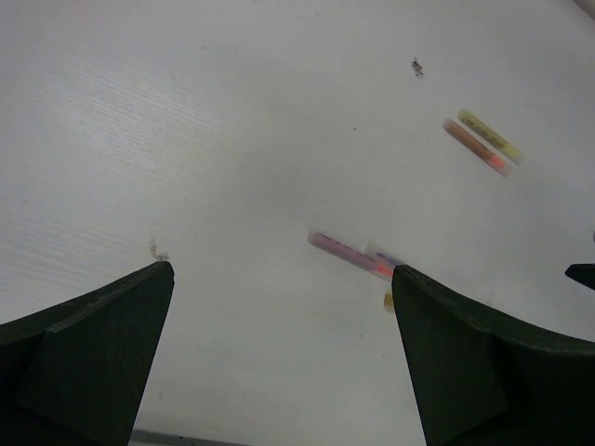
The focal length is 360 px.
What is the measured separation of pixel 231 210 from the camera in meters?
0.330

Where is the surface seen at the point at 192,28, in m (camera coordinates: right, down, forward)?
(-0.091, -0.182, 0.326)

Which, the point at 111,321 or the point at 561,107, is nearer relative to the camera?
the point at 111,321

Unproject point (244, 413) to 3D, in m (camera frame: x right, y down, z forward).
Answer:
(-0.044, 0.166, 0.324)

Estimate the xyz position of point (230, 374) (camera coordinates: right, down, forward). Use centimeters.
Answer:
(-5.6, 12.9, 32.1)

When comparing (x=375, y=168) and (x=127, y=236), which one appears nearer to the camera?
(x=127, y=236)

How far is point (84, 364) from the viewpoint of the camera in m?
0.088

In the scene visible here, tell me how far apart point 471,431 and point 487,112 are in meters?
0.480

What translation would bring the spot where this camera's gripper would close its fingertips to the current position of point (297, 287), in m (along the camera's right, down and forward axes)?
(0.010, 0.039, 0.201)

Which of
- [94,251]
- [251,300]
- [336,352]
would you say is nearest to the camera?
[94,251]

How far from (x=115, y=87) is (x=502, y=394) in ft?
1.088

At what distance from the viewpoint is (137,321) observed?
4.60 inches

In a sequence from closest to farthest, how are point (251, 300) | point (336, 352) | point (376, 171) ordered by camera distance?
point (251, 300)
point (336, 352)
point (376, 171)

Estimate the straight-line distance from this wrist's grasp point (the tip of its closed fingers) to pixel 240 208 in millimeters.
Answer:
192

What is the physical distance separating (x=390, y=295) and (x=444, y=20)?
0.347m

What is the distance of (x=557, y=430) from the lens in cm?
6.0

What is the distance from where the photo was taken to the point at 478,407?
0.263 feet

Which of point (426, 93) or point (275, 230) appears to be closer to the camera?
point (275, 230)

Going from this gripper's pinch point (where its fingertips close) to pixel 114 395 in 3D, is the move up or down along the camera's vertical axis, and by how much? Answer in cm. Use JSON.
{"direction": "down", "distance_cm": 3.1}

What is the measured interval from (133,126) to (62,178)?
0.226 ft

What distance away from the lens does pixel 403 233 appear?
402 millimetres

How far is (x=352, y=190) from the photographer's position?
38.0 cm

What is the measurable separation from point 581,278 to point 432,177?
174mm

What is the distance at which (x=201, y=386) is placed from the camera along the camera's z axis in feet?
1.020

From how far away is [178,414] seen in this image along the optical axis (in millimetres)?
303

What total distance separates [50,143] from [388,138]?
1.051ft

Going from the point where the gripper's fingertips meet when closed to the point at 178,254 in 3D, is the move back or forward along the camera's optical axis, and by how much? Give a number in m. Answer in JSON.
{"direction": "forward", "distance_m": 0.161}
